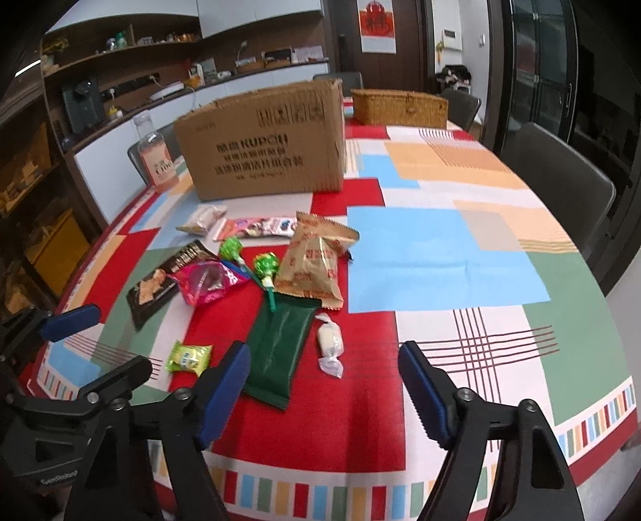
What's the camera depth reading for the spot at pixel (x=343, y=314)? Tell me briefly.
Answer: 20.3 cm.
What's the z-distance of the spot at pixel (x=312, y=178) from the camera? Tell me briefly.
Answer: Roughly 31.7 cm.
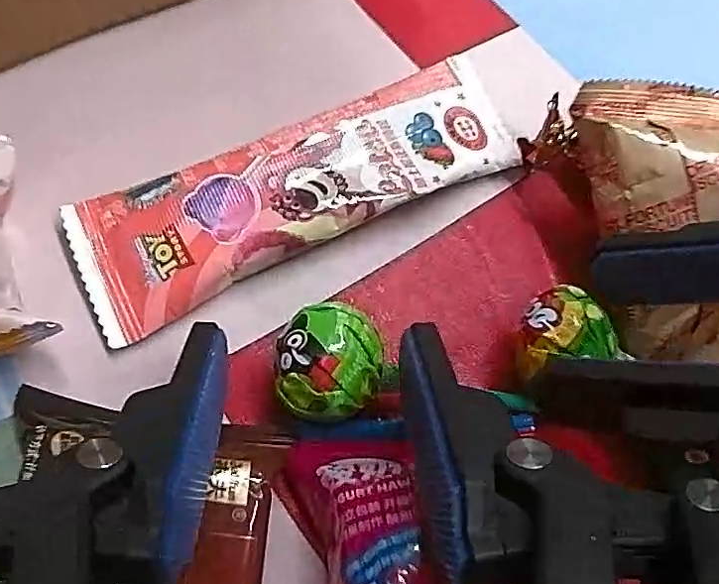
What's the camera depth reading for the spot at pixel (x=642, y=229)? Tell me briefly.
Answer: 13.6 cm.
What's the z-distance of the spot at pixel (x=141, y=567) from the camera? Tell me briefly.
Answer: Roughly 6.7 cm.
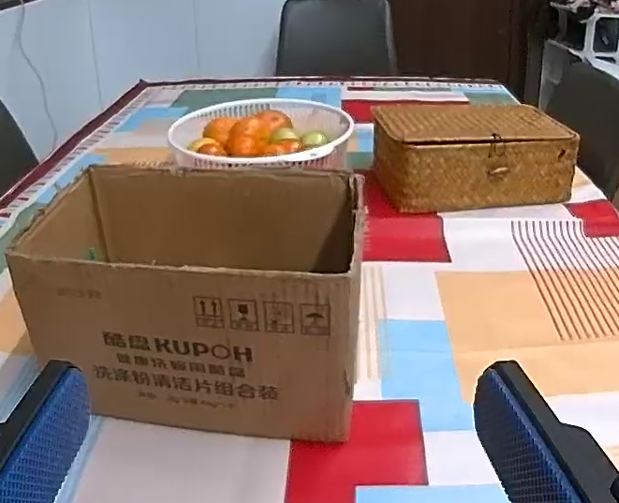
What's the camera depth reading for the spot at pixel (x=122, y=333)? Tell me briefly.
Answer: 36.4 cm.
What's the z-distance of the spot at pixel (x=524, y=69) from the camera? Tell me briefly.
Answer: Roughly 238.4 cm.
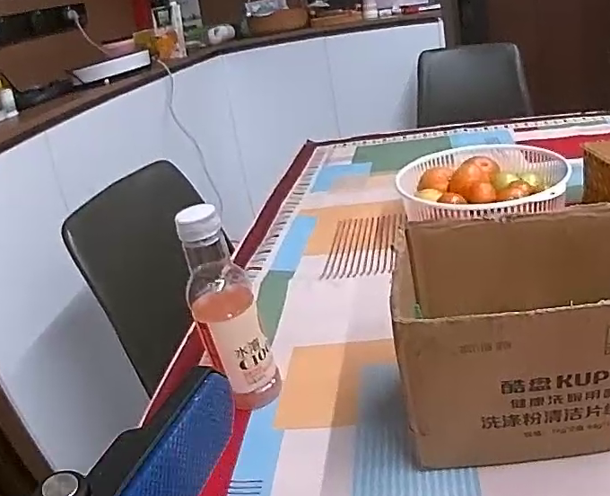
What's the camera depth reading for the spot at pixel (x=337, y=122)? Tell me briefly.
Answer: 219.1 cm.
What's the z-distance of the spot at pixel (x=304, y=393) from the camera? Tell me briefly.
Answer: Roughly 53.1 cm.
